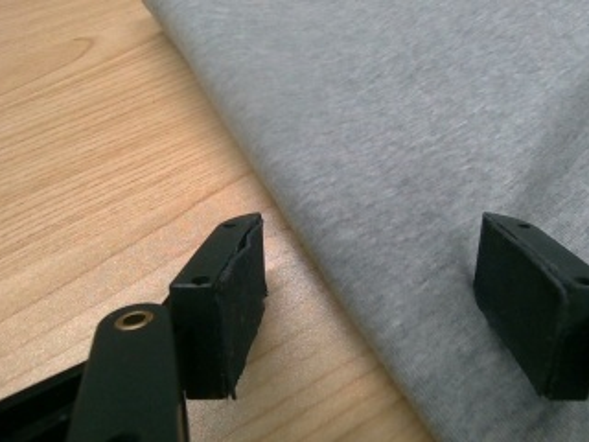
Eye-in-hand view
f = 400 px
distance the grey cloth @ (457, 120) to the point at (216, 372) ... 9.6 centimetres.
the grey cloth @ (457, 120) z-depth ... 11.7 centimetres.
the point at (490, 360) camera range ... 7.9 centimetres.
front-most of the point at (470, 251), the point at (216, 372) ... The point at (216, 372).
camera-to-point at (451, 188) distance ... 10.0 centimetres.
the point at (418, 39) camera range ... 14.6 centimetres.
